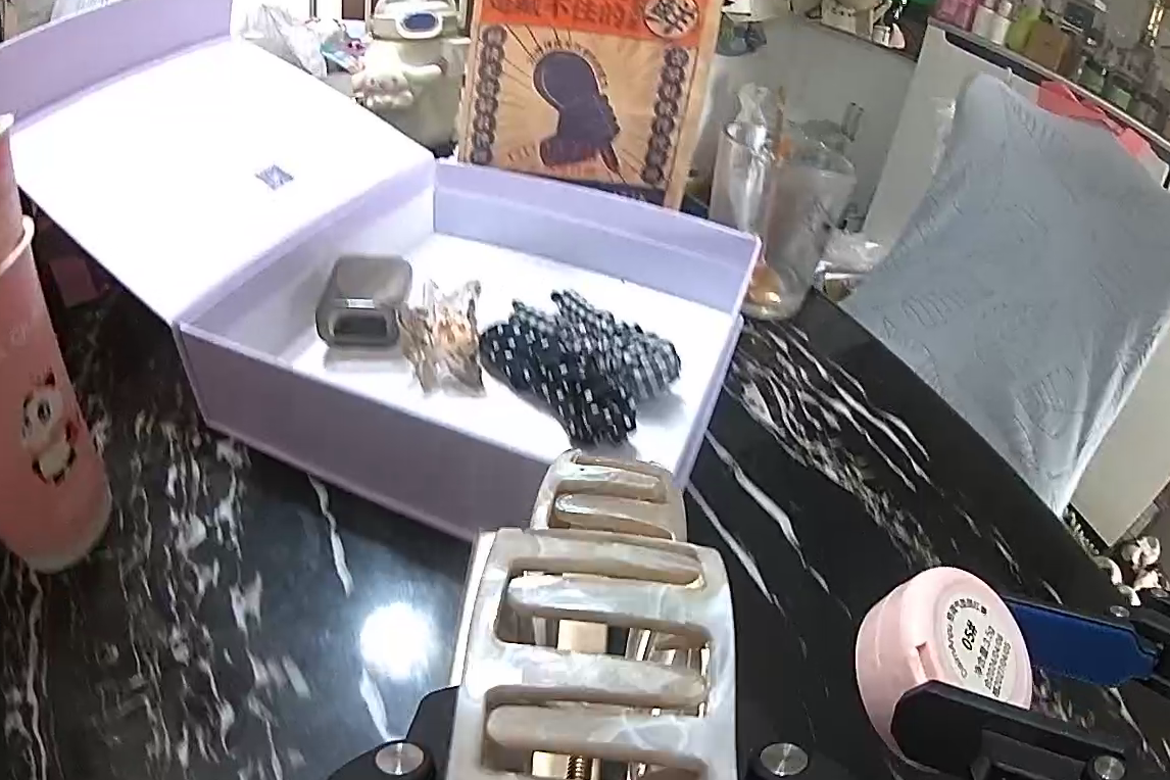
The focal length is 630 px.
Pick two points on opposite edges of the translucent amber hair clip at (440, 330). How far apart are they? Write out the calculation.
Physical span ≈ 4.9 cm
Edges: (439, 286), (443, 384)
Apparent span = sqrt((443 - 439)^2 + (384 - 286)^2) = 98 px
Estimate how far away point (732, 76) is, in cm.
187.2
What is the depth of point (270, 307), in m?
0.282
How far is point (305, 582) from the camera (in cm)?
22.2
